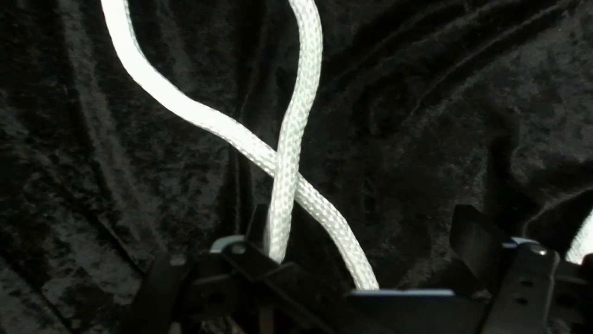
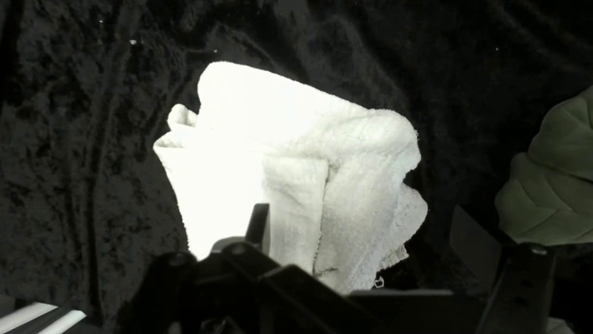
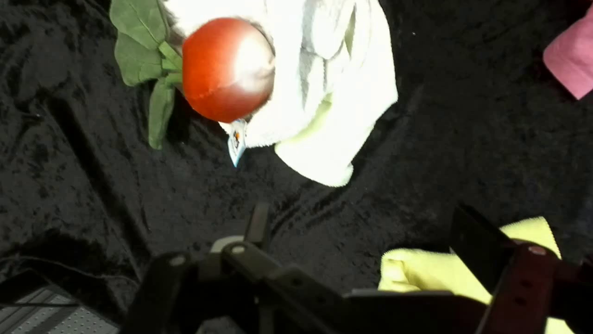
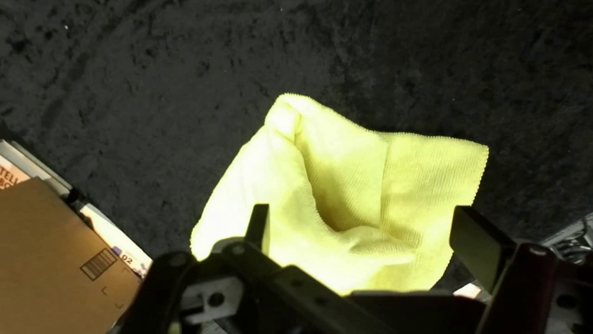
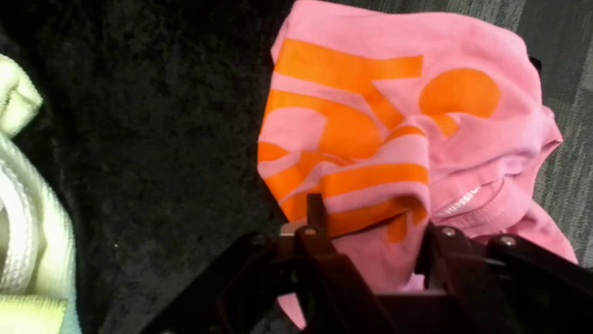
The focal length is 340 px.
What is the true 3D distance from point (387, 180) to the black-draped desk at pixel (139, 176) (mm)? I'd say 160 mm.
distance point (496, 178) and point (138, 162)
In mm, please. Close to 205 mm.
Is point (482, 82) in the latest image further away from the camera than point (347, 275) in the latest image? yep
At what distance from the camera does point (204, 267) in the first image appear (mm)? It's about 112 mm away.
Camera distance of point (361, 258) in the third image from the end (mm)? I'd estimate 351 mm.
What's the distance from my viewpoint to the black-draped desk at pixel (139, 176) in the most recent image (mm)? The depth is 219 mm.
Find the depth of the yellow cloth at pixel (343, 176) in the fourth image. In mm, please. Somewhere near 219 mm.
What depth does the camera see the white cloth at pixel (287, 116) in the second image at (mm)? The depth is 222 mm.
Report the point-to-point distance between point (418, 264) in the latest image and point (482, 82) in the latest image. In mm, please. About 94 mm, straight-line.
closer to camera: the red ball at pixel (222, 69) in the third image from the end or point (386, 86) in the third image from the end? The red ball at pixel (222, 69) in the third image from the end is closer to the camera.
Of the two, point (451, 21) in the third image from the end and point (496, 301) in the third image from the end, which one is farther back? I'd go with point (451, 21) in the third image from the end.
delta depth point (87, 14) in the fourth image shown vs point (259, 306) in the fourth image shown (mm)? Point (87, 14) in the fourth image shown is 158 mm farther back.
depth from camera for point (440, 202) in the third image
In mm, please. About 322 mm.
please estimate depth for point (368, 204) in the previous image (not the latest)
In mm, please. Depth: 225 mm.
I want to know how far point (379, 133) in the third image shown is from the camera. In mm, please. About 326 mm.
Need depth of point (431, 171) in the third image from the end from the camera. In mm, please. I'd say 320 mm.
